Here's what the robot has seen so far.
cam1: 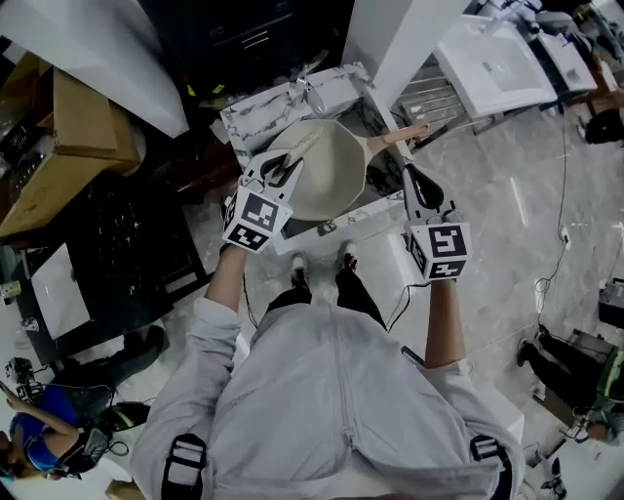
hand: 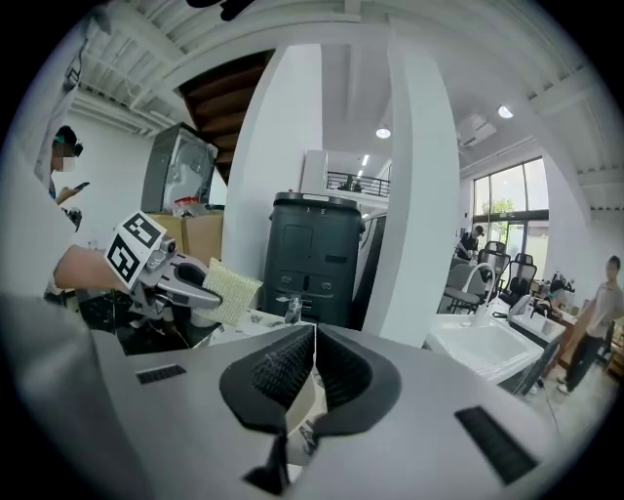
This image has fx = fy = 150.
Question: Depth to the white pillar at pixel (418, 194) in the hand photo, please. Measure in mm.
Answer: 417

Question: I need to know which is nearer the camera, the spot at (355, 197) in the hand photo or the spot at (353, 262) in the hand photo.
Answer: spot at (353, 262) in the hand photo

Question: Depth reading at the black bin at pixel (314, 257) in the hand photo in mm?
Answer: 814

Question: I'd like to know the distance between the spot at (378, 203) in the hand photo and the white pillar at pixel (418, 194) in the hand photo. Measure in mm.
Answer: 5616

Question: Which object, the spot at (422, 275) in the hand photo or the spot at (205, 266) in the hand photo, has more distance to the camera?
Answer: spot at (422, 275) in the hand photo

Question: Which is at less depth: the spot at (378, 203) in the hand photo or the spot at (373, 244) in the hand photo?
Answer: spot at (373, 244) in the hand photo

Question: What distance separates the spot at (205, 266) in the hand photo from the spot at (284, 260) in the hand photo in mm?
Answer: 587

